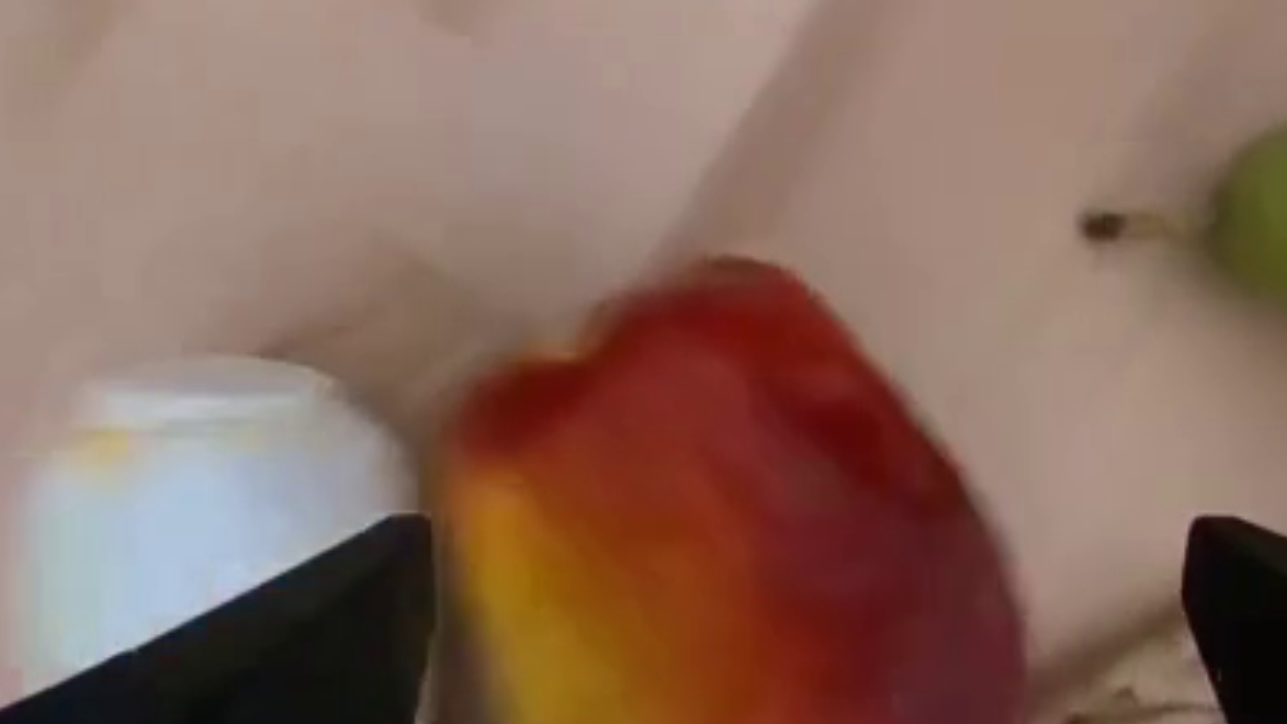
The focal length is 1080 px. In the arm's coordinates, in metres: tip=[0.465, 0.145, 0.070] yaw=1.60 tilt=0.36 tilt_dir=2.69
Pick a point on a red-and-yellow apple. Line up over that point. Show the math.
Red-and-yellow apple: at (735, 600)
Where the gripper would land: (808, 539)
Offset right in the image ≈ -0.007 m
Offset up in the image ≈ -0.006 m
Image right, in the arm's axes = (cos(yaw), sin(yaw)) = (cos(1.60), sin(1.60)) = (-0.029, 1.000)
Image up, in the arm's axes = (-sin(yaw), cos(yaw)) = (-1.000, -0.029)
Move = offset right · image right + offset up · image up = -0.007 · (-0.029, 1.000) + (-0.006) · (-1.000, -0.029) = (0.006, -0.007) m
Target = tip + move = (0.465, 0.145) + (0.006, -0.007) = (0.471, 0.138) m
Length of the move = √(0.006² + (-0.007)²) = 0.009 m
Lined up before moving (within 0.02 m)? 0.009 < 0.02, so yes
